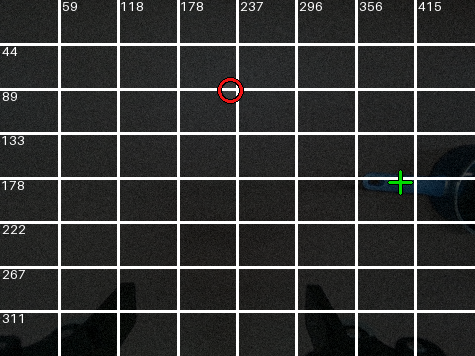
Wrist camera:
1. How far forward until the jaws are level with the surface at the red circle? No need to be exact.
40 cm
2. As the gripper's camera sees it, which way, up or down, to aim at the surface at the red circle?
Up
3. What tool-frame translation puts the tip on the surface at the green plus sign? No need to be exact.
29 cm right, 3 cm up, 34 cm forward
